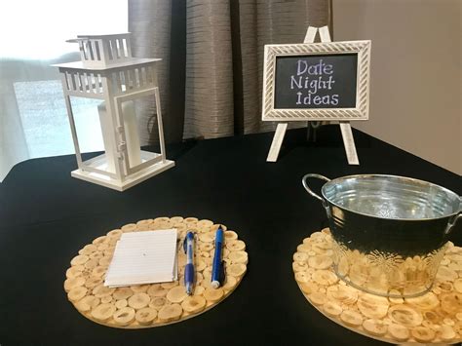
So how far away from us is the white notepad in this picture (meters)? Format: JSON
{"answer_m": 0.98}
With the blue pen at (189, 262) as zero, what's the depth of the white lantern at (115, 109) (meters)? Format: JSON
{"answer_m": 0.25}
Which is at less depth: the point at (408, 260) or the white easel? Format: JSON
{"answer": "point at (408, 260)"}
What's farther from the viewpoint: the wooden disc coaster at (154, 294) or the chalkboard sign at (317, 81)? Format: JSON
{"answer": "chalkboard sign"}
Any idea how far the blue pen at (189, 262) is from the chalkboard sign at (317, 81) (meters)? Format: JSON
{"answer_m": 0.58}
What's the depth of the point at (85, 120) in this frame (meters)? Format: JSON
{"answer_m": 1.69}
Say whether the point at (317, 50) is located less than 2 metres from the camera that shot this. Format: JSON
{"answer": true}
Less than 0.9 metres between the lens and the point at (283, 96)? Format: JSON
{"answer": false}
